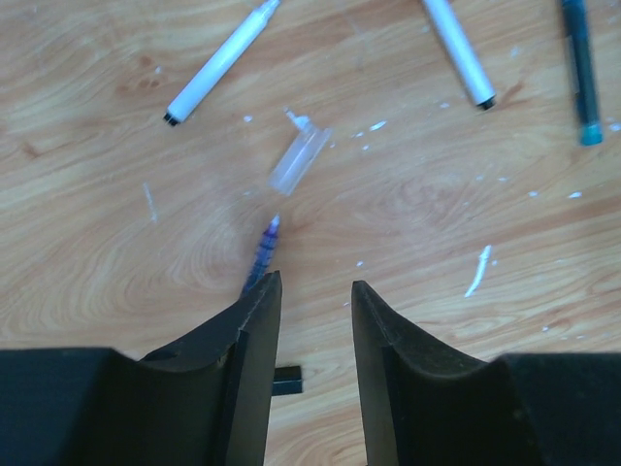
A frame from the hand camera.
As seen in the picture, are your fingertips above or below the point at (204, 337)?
Above.
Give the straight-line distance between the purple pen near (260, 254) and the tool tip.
7.3 cm.
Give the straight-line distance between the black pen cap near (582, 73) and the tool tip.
18.4 cm.
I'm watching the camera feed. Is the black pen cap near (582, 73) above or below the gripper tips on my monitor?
Above.
